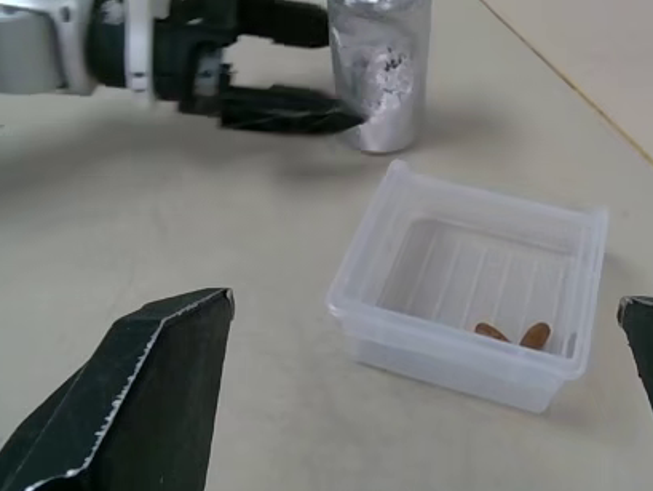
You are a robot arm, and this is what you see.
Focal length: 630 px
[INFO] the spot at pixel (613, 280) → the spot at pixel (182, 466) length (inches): 10.6
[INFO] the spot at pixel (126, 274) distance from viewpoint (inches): 12.5
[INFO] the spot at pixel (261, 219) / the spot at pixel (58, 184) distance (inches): 4.6
